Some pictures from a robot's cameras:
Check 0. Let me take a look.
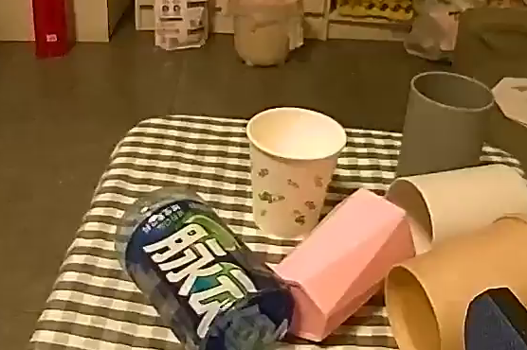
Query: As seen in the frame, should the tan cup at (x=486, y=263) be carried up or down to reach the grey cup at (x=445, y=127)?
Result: up
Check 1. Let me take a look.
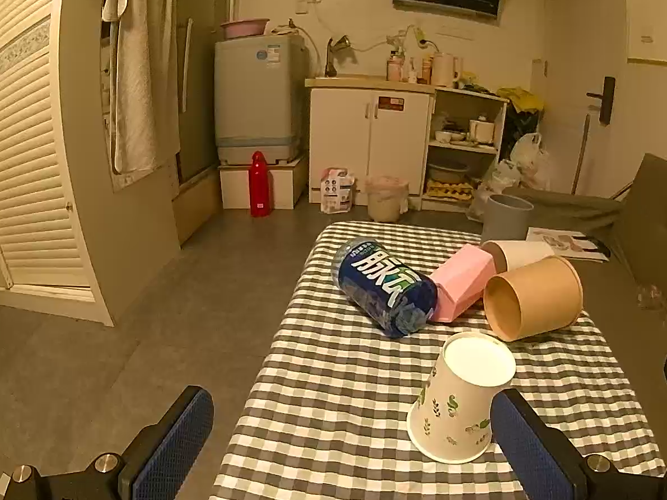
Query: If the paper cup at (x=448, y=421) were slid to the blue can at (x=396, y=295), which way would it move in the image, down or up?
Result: up
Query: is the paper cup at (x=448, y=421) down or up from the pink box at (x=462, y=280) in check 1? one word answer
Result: down
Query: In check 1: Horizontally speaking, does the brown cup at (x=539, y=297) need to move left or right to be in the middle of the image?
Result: left
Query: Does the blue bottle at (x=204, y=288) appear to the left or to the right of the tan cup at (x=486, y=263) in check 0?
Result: left
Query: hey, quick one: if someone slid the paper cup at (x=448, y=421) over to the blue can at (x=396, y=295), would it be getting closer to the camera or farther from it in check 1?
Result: farther
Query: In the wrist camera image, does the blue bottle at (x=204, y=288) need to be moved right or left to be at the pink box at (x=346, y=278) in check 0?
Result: right
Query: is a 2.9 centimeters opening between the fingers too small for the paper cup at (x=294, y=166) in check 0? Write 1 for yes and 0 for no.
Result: 1
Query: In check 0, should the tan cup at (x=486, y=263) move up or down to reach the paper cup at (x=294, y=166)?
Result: up
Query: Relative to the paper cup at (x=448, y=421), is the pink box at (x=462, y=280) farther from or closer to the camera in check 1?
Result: farther
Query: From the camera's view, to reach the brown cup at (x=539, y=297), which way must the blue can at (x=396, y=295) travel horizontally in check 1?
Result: right
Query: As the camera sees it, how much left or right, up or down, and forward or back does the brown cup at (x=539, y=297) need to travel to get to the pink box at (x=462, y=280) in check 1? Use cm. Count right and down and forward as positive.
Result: -6.9, -1.8, +4.9
